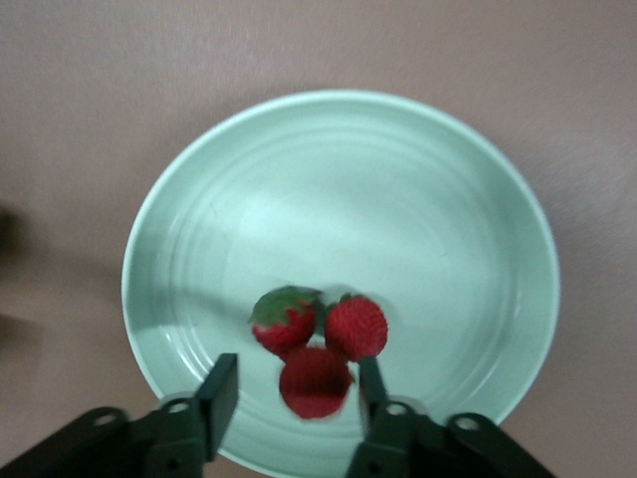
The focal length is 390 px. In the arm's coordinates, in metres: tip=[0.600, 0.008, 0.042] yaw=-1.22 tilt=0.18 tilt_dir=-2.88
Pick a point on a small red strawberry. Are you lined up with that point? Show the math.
Small red strawberry: at (315, 380)
Where the gripper would land: (297, 389)
Offset right in the image ≈ 0.008 m
Offset up in the image ≈ 0.005 m
Image right, in the arm's axes = (cos(yaw), sin(yaw)) = (cos(-1.22), sin(-1.22)) = (0.344, -0.939)
Image up, in the arm's axes = (-sin(yaw), cos(yaw)) = (0.939, 0.344)
Move = offset right × image right + offset up × image up = 0.008 × (0.344, -0.939) + 0.005 × (0.939, 0.344) = (0.007, -0.006) m
Target = tip + move = (0.600, 0.008) + (0.007, -0.006) = (0.607, 0.002) m
Length of the move = √(0.007² + (-0.006)²) = 0.009 m
Lined up (within 0.02 m)? 0.009 < 0.02, so yes
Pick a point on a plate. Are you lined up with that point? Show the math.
Plate: at (336, 191)
Where the gripper would land: (297, 389)
Offset right in the image ≈ 0.019 m
Offset up in the image ≈ 0.078 m
Image right, in the arm's axes = (cos(yaw), sin(yaw)) = (cos(-1.22), sin(-1.22)) = (0.344, -0.939)
Image up, in the arm's axes = (-sin(yaw), cos(yaw)) = (0.939, 0.344)
Move = offset right × image right + offset up × image up = 0.019 × (0.344, -0.939) + 0.078 × (0.939, 0.344) = (0.080, 0.009) m
Target = tip + move = (0.600, 0.008) + (0.080, 0.009) = (0.680, 0.017) m
Length of the move = √(0.080² + 0.009²) = 0.081 m
Lined up (within 0.02 m)? 0.081 ≥ 0.02, so no
